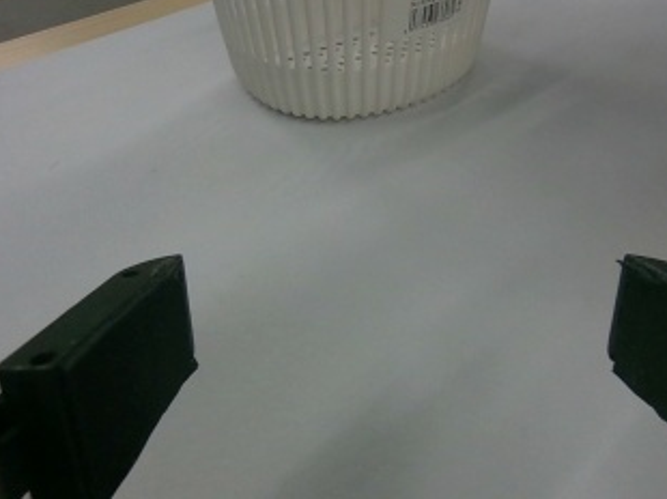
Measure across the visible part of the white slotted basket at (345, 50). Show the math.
Actual size ≈ 13.4 cm
Opposite edges: (229, 50), (476, 50)
Size in the image = 476 - 229 = 247 px
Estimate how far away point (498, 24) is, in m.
0.336
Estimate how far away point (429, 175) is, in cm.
22.7
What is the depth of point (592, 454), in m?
0.141
